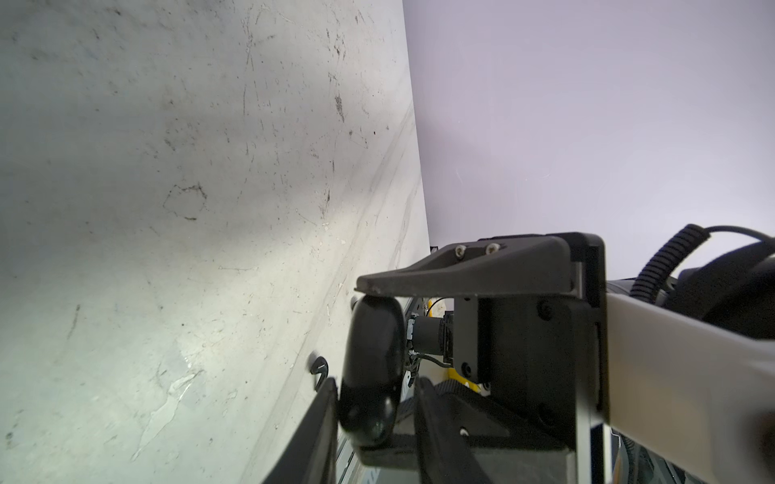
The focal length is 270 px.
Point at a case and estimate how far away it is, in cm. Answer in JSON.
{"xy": [373, 356], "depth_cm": 8.9}
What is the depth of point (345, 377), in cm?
9.0
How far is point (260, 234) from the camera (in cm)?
21.0
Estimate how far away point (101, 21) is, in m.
0.129
